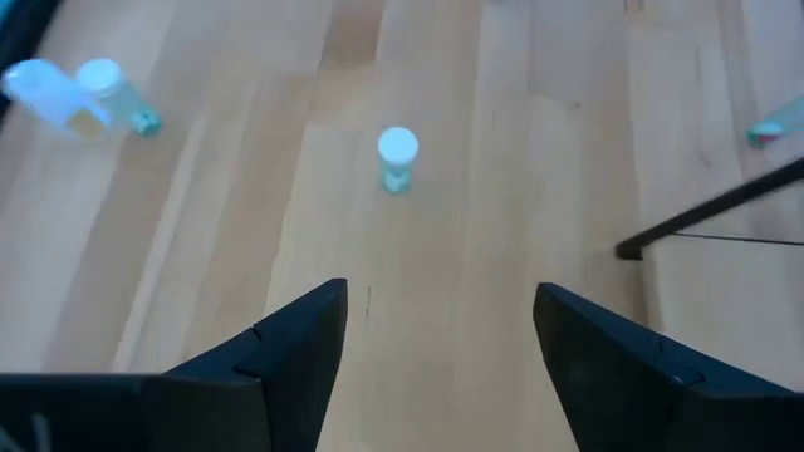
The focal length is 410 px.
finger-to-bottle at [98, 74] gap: 0.31 m
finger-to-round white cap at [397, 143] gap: 0.18 m
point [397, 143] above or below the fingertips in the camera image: above
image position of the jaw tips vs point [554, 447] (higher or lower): higher
